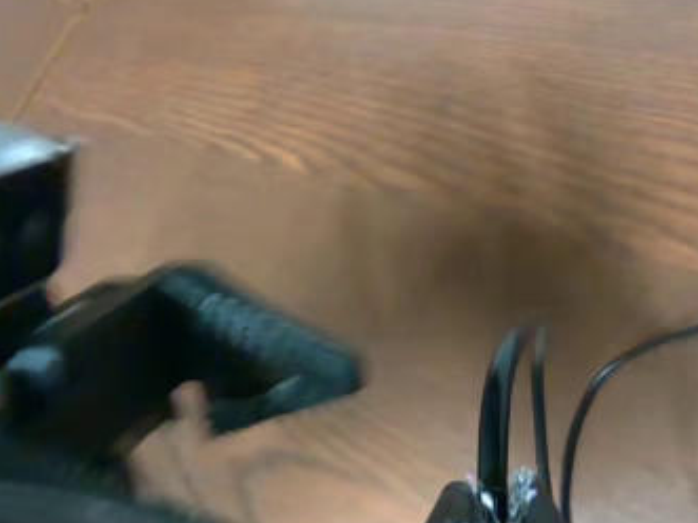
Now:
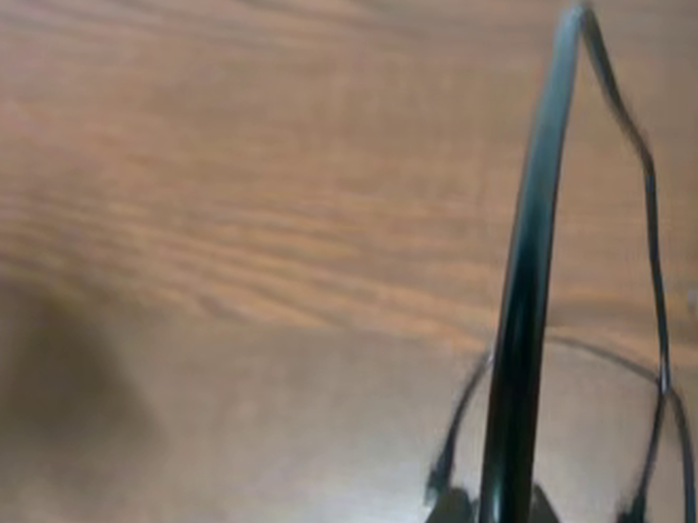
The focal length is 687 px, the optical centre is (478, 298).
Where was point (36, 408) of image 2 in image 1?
[393, 308]
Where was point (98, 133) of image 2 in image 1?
[512, 58]
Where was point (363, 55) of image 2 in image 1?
out of view
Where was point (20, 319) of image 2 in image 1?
[397, 222]
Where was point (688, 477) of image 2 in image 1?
out of view
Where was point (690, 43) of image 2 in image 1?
out of view
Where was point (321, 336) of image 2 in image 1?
out of view
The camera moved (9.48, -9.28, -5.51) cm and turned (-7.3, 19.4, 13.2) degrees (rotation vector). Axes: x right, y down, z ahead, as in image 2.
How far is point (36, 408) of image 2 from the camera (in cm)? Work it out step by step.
In image 1: (393, 308)
Lens distortion: small
With the camera's turn undone = (393, 308) rotated by (7.3, -19.4, -13.2) degrees = (132, 267)
Disparity in y = 267 - 408 = -141 px
Pixels from centre = 267 - 298 = -31 px
Depth = (focal length * move down - pixels from centre * move ahead) / disparity = (687 * (-9.28) - (-31) * (-5.51)) / (-141) = (-6375.36 - 170.81) / (-141) = -6546.17 / (-141) = 46.4 cm
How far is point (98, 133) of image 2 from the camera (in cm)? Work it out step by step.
In image 1: (512, 58)
Lens distortion: small
With the camera's turn undone = (512, 58) rotated by (7.3, -19.4, -13.2) degrees = (195, -36)
Disparity in y = -36 - 133 = -169 px
Pixels from centre = -36 - 298 = -334 px
Depth = (focal length * move down - pixels from centre * move ahead) / disparity = (687 * (-9.28) - (-334) * (-5.51)) / (-169) = (-6375.36 - 1840.34) / (-169) = -8215.7 / (-169) = 48.6 cm
